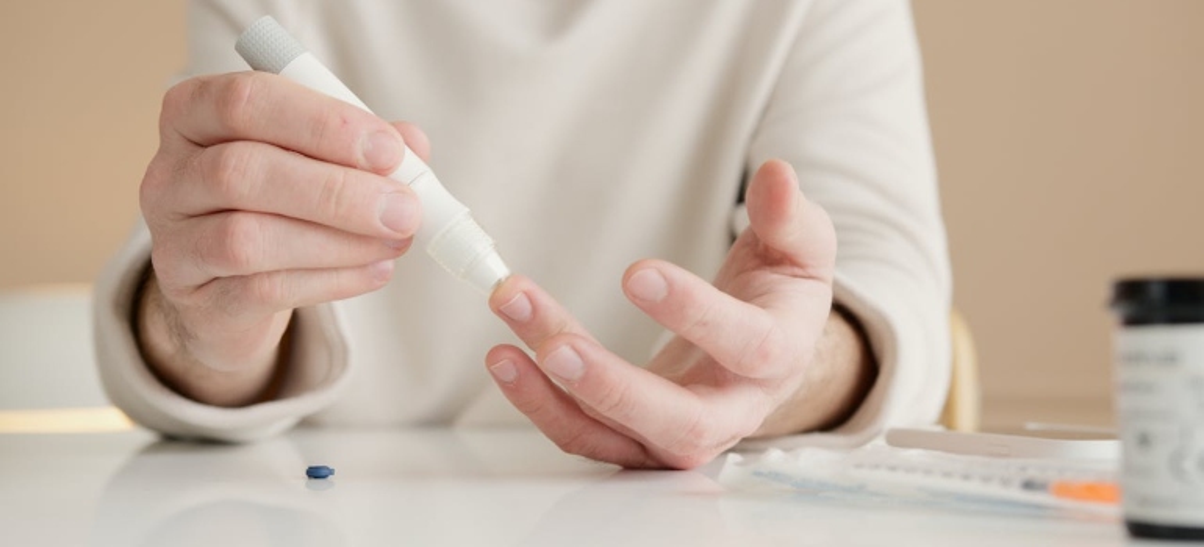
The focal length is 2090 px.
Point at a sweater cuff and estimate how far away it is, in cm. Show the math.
Position in the image: (189, 414)
Opposite edges: (96, 333), (336, 396)
Span in the image = sqrt((336 - 96)^2 + (396 - 333)^2) = 248 px
Real span: about 8.5 cm
Distance from the camera = focal length * real span / span in the image = 2090 * 8.5 / 248 = 71.6 cm
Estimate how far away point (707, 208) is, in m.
0.87
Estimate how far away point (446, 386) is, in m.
0.86
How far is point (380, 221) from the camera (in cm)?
55.6
